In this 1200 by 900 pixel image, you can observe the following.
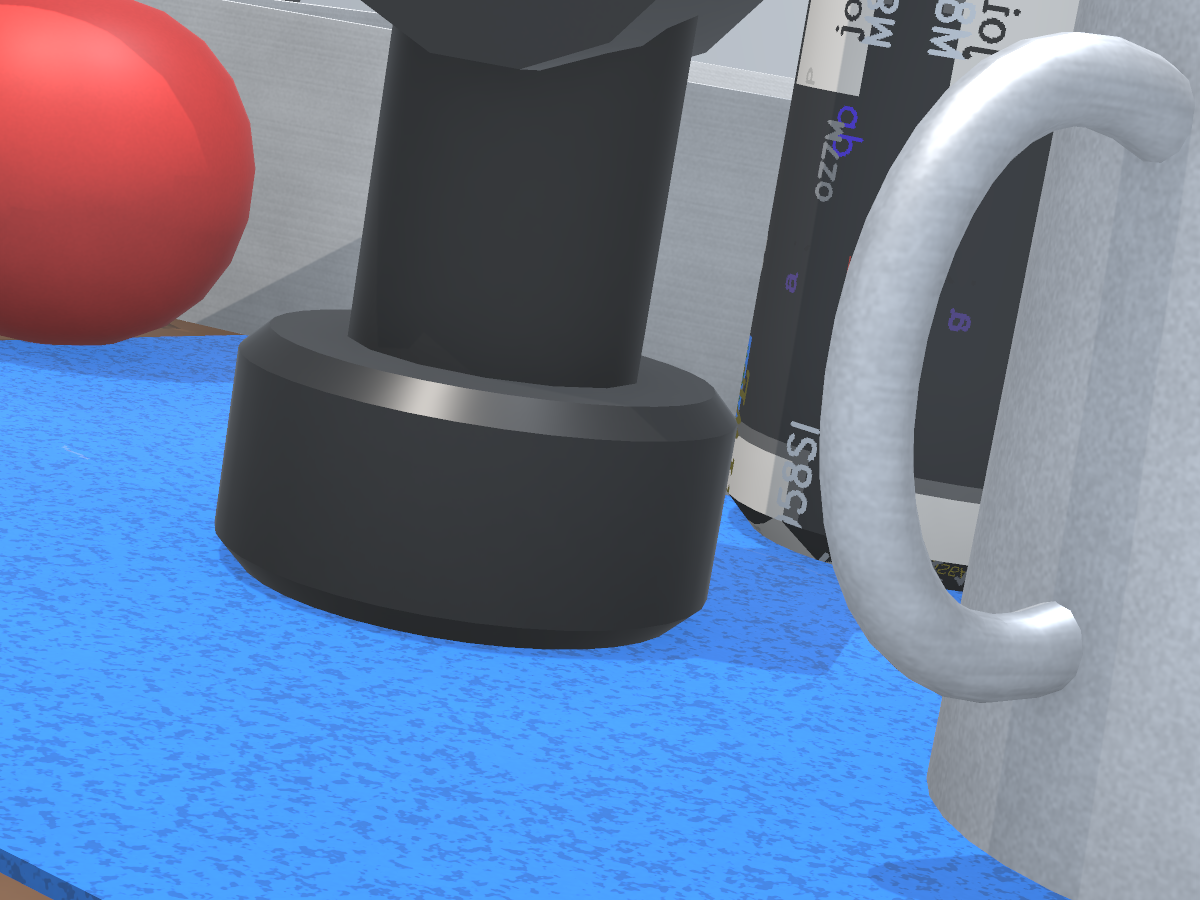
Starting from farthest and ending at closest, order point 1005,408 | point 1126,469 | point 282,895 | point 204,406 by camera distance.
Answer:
point 204,406 > point 1005,408 > point 1126,469 > point 282,895

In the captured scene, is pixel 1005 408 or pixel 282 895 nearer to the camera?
pixel 282 895

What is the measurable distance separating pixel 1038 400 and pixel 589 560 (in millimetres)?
76

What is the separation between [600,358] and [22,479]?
10.2 centimetres

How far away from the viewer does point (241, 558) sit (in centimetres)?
33.6

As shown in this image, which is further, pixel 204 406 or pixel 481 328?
pixel 204 406

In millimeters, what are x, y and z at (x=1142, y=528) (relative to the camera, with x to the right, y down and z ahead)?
(59, 8, 256)

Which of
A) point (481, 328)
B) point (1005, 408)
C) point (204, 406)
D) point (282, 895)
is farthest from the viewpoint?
point (204, 406)

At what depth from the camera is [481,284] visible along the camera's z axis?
0.328m

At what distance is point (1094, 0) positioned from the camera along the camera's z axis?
0.888ft

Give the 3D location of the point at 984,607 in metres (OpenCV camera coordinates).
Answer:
(0.045, 0.019, 0.280)

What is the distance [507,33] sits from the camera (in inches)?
12.31

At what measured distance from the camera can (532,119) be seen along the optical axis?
324mm

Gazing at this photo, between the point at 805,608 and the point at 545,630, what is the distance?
0.219 feet

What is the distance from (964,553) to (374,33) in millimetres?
205

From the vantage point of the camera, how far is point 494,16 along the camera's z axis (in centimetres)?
31.3

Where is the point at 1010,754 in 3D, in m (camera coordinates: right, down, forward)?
(0.047, 0.035, 0.271)

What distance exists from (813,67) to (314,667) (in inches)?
6.30

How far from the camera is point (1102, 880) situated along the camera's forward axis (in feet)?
0.853

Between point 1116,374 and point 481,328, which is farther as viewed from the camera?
point 481,328

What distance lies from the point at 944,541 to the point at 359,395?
12.3cm

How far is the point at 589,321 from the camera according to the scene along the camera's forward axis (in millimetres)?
333

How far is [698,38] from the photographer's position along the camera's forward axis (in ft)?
1.159
